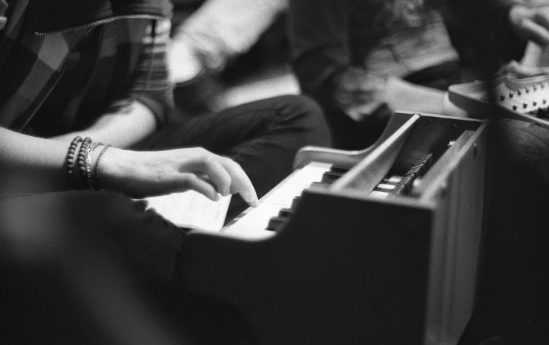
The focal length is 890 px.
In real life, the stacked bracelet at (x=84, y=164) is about 6.2 cm long.
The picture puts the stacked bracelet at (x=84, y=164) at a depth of 113.2 cm.
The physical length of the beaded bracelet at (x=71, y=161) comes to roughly 6.6 cm.
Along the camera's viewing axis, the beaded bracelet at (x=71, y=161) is 113.4 cm out.
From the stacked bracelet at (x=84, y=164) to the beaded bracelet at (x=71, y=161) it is 1.7 cm.
